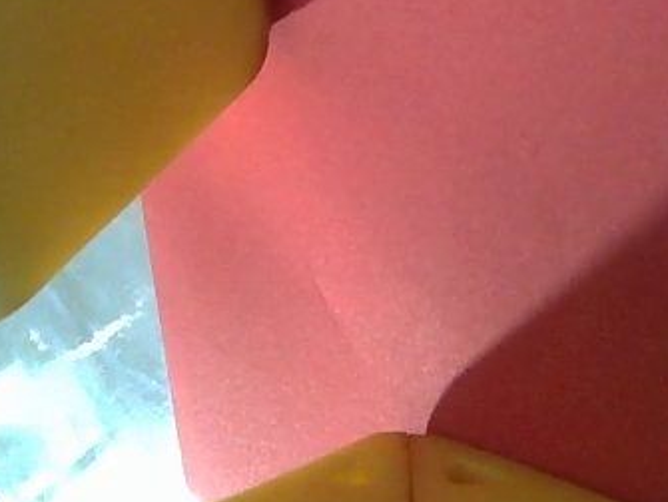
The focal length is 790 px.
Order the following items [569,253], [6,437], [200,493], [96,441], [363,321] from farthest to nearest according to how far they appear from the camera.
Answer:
[6,437]
[96,441]
[200,493]
[363,321]
[569,253]

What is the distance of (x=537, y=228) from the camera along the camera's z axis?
69 millimetres

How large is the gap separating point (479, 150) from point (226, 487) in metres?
0.09

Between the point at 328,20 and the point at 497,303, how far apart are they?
33mm

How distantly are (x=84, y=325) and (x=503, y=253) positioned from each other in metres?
0.10

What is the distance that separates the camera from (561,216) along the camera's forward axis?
66 mm

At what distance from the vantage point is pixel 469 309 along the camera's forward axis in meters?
0.08

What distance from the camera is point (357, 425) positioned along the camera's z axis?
0.10 metres

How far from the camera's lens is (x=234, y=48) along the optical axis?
74 millimetres

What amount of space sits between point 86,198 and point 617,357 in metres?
0.05

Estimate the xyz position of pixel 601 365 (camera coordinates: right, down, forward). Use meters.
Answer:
(0.024, 0.010, 0.069)

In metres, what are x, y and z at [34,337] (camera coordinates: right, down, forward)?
(-0.064, 0.018, 0.178)

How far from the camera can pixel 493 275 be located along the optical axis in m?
0.07

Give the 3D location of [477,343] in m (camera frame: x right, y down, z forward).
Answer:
(0.015, 0.009, 0.080)

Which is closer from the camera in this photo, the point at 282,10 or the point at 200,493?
the point at 282,10

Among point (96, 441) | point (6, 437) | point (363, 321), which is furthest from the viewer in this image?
point (6, 437)

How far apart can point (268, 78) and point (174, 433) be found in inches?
3.08

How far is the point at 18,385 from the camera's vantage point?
200 mm

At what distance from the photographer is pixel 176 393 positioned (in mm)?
135

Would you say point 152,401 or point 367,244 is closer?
point 367,244

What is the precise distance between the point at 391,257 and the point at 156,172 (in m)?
0.03

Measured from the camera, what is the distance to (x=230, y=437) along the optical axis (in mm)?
127
